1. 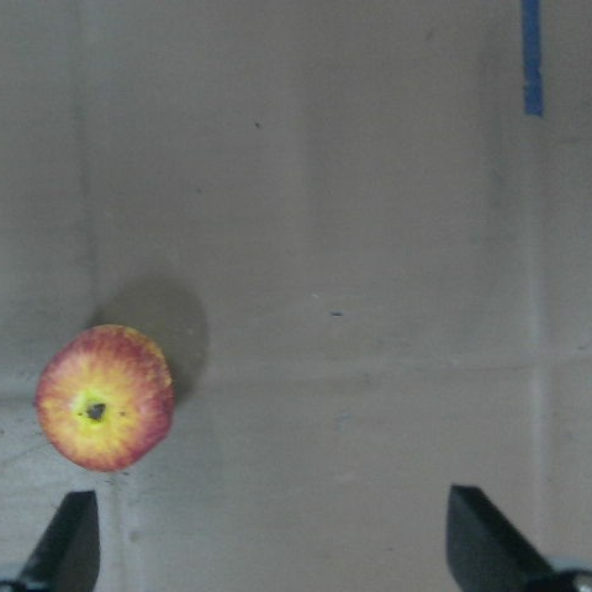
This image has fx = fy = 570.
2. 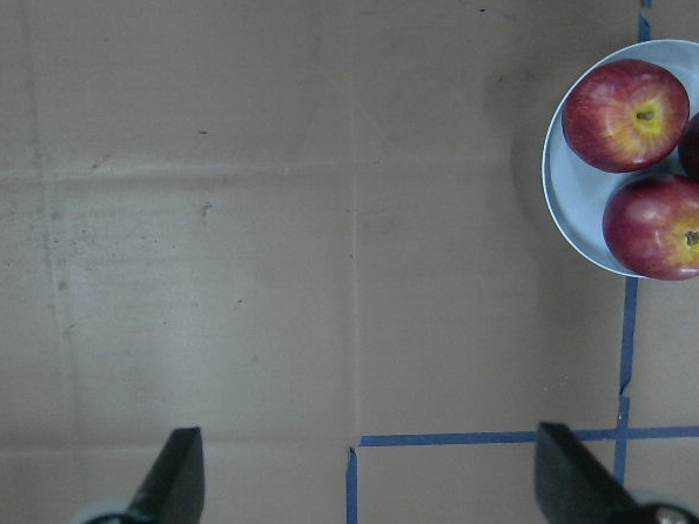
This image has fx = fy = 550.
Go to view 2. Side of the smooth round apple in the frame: right.
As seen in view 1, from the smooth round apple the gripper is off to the right.
